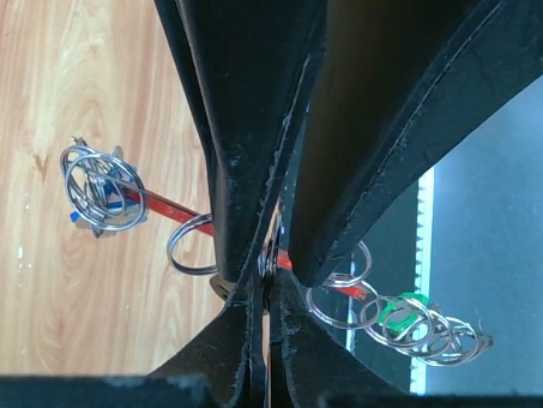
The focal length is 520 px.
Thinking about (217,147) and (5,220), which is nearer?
(217,147)

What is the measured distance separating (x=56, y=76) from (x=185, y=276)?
0.206m

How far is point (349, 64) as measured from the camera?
9.5 centimetres

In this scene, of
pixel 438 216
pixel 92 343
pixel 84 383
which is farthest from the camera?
pixel 438 216

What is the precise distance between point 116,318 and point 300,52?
0.399 metres

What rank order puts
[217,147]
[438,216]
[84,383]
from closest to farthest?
[84,383] < [217,147] < [438,216]

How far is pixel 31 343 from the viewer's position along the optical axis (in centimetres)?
41.6

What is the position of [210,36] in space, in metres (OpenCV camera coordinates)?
(-0.007, -0.019, 0.059)

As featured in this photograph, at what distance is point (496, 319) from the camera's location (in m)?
0.437

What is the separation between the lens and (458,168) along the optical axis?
0.454 metres

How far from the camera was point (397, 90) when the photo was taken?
0.255ft

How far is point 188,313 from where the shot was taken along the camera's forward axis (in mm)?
426

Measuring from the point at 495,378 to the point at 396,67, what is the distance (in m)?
0.424

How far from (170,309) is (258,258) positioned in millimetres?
328

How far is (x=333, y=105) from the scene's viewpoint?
10.3 centimetres

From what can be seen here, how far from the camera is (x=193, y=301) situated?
428mm

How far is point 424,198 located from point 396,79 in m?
0.388

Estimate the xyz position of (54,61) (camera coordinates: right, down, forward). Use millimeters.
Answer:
(-188, -123, 451)

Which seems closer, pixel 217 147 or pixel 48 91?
pixel 217 147

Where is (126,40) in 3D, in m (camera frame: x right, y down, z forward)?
(-0.127, -0.143, 0.457)

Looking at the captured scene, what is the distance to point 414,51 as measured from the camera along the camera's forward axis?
7.3cm

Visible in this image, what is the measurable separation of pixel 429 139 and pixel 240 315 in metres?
0.053
